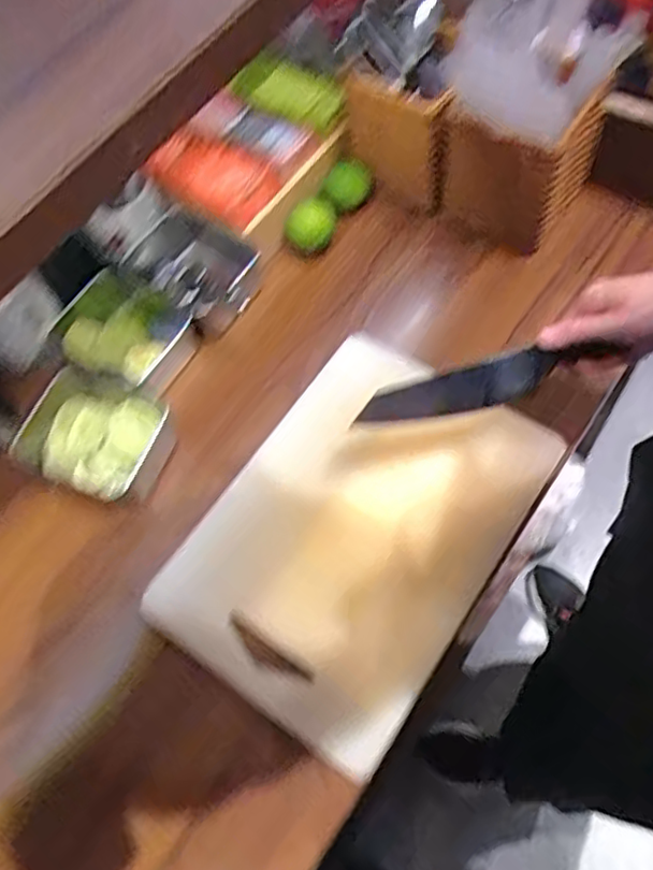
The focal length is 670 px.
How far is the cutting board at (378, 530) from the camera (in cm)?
61.9
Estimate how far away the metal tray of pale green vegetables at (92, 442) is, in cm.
66.8
